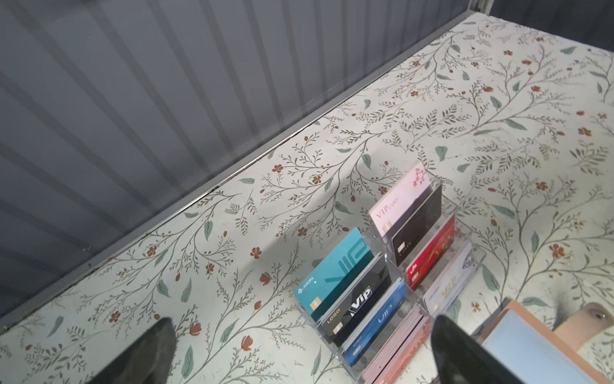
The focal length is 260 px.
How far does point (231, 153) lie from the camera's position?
49.4 cm

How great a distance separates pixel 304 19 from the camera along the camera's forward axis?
41.3cm

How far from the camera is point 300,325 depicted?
326 millimetres

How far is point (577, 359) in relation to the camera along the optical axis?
268 mm

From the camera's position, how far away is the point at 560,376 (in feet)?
0.858

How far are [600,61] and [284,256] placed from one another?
648 millimetres

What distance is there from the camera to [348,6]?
44.7 centimetres

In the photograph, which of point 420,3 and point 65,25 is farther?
point 420,3

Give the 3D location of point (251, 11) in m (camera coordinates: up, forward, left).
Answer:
(0.240, 0.359, 0.079)

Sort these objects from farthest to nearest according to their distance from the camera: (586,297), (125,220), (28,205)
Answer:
(125,220) > (28,205) > (586,297)

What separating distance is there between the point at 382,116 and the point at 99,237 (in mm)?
539

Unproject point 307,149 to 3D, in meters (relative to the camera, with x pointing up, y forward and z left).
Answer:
(0.073, 0.472, -0.001)

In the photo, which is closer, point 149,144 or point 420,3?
point 149,144

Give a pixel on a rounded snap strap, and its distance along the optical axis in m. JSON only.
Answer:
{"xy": [587, 324], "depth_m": 0.274}

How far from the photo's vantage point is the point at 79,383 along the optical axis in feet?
1.078

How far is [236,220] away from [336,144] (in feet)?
0.702

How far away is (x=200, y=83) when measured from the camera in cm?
37.9

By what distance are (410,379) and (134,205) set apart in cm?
46.4
